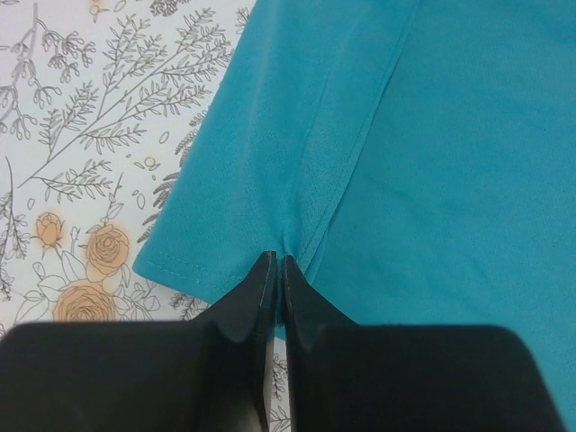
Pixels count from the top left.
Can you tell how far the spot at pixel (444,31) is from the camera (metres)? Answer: 0.190
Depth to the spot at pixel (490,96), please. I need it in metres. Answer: 0.186
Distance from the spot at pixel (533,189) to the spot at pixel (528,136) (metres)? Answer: 0.028
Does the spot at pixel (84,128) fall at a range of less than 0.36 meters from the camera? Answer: yep
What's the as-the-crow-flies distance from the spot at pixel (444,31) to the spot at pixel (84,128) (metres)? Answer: 0.215
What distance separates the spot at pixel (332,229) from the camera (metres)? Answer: 0.186
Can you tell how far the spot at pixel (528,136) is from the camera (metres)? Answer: 0.183
